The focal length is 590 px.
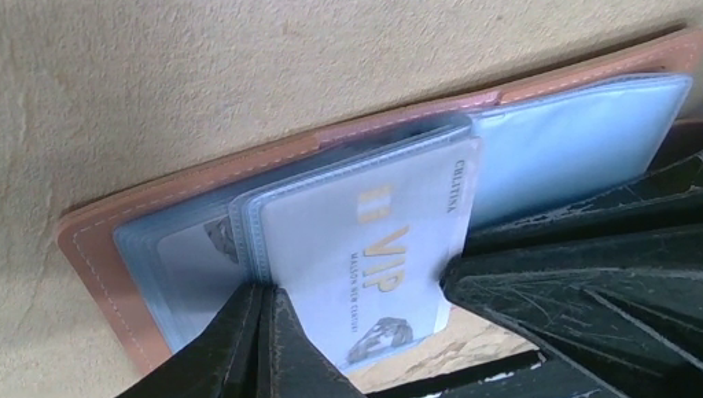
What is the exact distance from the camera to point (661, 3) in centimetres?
14.4

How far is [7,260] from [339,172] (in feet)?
0.24

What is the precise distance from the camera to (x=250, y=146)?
0.12m

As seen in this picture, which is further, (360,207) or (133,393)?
(360,207)

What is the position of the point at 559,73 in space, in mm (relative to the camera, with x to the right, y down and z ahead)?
(49, -30, 145)

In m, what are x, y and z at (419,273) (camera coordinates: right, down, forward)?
(0.019, 0.021, 0.169)

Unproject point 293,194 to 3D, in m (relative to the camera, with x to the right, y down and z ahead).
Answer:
(-0.013, -0.001, 0.126)

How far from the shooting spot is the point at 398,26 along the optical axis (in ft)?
0.38

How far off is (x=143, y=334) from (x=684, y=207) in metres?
0.14

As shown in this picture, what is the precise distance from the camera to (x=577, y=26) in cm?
13.8

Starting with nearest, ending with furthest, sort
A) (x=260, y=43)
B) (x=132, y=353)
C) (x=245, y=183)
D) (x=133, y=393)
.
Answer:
(x=133, y=393) → (x=260, y=43) → (x=245, y=183) → (x=132, y=353)

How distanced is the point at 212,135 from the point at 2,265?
54 millimetres

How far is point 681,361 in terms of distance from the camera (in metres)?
0.17

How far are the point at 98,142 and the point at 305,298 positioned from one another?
0.230 ft

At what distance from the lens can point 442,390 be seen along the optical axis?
296mm

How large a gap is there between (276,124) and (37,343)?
3.39 inches

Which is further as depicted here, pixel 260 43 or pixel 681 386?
pixel 681 386

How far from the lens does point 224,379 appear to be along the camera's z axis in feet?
0.28

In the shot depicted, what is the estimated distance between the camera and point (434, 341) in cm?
24.8

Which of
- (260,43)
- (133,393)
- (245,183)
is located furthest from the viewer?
(245,183)

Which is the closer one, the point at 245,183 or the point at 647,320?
the point at 245,183

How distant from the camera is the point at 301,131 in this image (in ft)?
0.41

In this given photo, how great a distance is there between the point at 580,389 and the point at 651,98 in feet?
0.88
